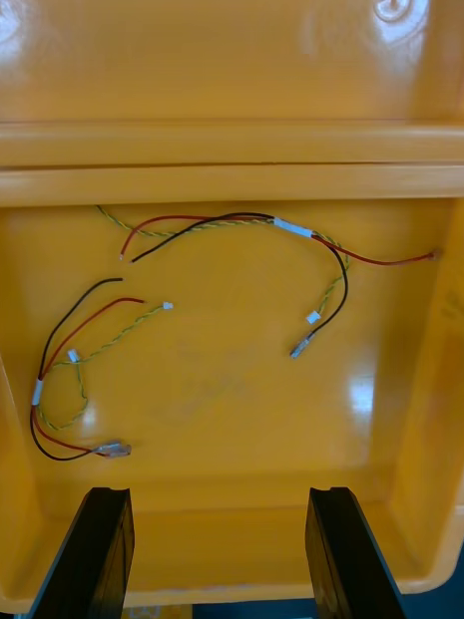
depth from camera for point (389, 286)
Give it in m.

It's 0.267 m away.

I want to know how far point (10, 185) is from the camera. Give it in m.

Estimated at 0.165 m.

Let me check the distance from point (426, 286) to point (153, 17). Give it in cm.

About 22.9 cm.

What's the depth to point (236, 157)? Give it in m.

Roughly 0.168 m from the viewpoint.

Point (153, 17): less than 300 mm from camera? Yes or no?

Yes.

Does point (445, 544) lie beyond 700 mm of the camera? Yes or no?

No.

